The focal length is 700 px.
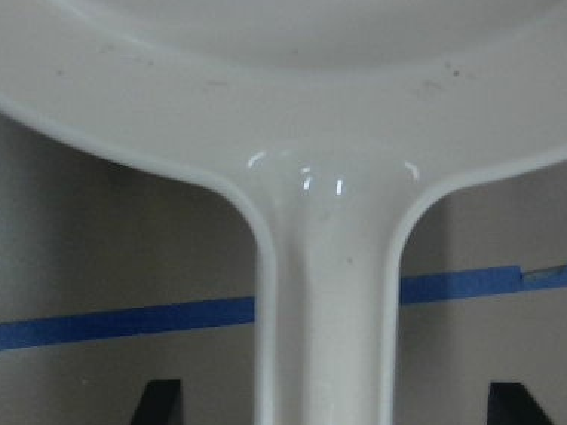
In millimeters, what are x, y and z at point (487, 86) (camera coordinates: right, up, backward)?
(52, 32, -176)

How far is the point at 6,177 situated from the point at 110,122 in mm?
75

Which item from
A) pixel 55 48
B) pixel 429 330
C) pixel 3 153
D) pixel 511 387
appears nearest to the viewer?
pixel 511 387

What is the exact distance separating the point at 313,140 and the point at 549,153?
5.1 cm

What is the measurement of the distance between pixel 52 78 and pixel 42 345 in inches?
4.34

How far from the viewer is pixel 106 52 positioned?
0.580 feet

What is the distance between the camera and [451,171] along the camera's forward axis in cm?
14.9

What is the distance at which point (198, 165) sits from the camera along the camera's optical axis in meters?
0.147

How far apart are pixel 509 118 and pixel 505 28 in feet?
0.133

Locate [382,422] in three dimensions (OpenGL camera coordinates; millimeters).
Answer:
(22, -46, -152)

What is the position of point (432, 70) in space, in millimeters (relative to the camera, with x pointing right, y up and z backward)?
(40, 38, -189)

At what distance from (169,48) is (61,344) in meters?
0.106

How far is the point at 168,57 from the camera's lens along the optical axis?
0.188 meters

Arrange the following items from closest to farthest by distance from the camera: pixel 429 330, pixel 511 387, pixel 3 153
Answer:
pixel 511 387 < pixel 3 153 < pixel 429 330

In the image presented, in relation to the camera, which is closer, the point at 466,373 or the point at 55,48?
the point at 55,48

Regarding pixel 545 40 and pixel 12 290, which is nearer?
pixel 545 40

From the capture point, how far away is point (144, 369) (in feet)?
0.768

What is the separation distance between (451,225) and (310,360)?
0.301 feet

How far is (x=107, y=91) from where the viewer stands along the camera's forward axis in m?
0.161

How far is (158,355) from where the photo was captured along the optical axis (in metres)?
0.232

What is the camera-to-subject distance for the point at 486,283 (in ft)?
0.743

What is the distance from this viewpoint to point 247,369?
0.235 m

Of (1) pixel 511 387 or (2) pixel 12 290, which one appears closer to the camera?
(1) pixel 511 387
